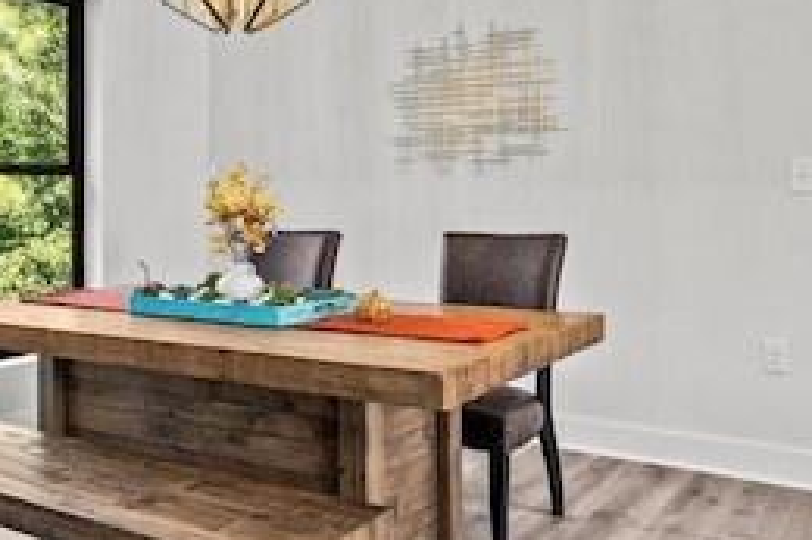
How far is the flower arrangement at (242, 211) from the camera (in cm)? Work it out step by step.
Endpoints: (242, 163), (242, 259)
Physical size ≈ 26.3 cm
Apparent size = 259 − 163 = 96 px
Focal length ≈ 980 px
Depth = focal length × physical size / apparent size = 980 × 26.3 / 96 = 268.5 cm
